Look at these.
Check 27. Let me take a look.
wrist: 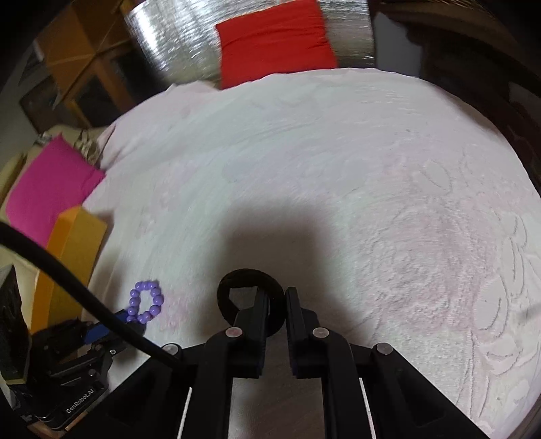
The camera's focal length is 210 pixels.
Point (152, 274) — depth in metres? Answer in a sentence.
The camera is 0.188m from point (152, 274).
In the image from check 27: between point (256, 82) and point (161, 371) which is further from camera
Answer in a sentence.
It would be point (256, 82).
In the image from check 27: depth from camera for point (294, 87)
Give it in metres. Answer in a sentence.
I'd estimate 0.347m.
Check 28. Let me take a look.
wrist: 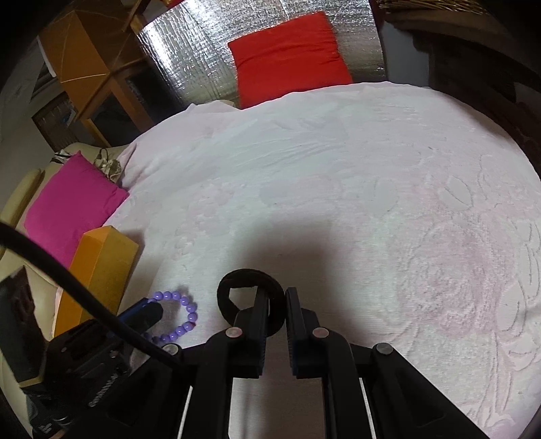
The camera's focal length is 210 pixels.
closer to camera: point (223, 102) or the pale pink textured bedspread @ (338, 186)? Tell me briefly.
The pale pink textured bedspread @ (338, 186).
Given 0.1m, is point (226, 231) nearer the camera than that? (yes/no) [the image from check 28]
no
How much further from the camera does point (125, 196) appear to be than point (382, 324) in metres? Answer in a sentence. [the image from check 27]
That's about 0.185m.
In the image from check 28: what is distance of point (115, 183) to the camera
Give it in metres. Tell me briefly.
Estimated at 0.570m.
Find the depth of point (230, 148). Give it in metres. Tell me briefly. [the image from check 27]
0.261m or so.
